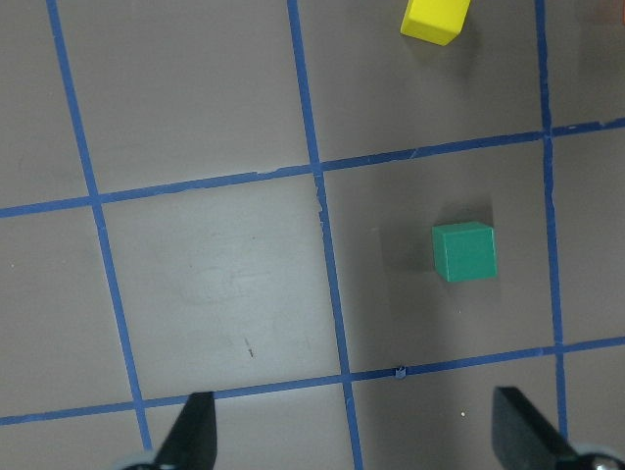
Operator: What is the distance between the camera and the surface at (31,97) (cm)? Reply in plain English.
Robot: Roughly 46.9 centimetres.
Operator: Range to the surface at (459,72) (cm)? Reply in plain English.
Robot: Approximately 46.0 centimetres.
Operator: What's the distance to the surface at (409,116) from the camera position (cm)? Reply in plain English.
Robot: I'd say 46.8 centimetres.
